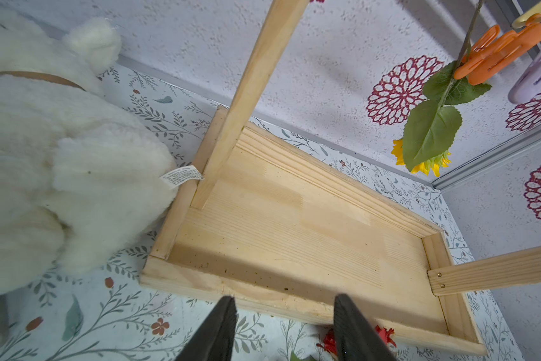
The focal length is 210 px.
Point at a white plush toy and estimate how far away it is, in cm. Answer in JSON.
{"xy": [65, 161], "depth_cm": 13.3}
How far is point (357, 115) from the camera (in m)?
0.525
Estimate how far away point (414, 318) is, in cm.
39.1
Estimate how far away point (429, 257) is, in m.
0.504
